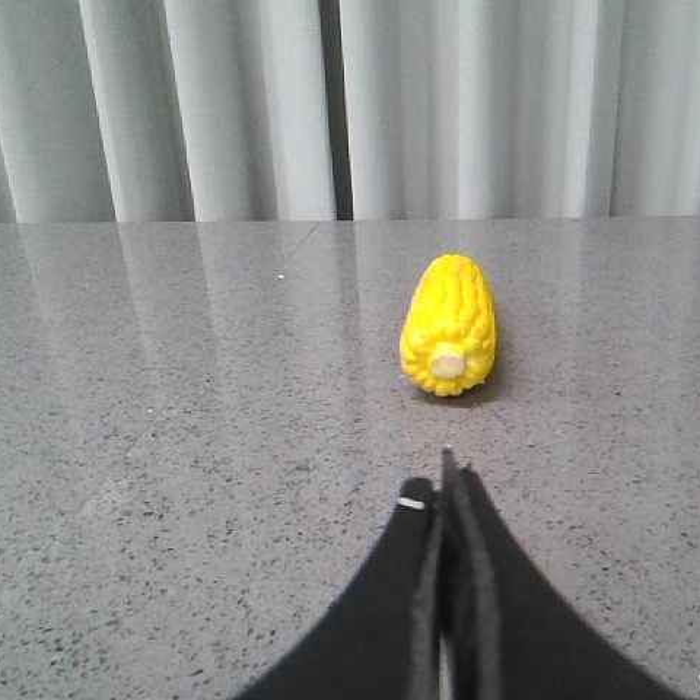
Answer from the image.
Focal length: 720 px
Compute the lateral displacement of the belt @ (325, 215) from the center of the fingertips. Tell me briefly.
I can't see the belt here.
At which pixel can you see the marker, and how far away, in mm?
No marker in view, so I can't say.
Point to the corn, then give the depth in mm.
(449, 325), 358 millimetres
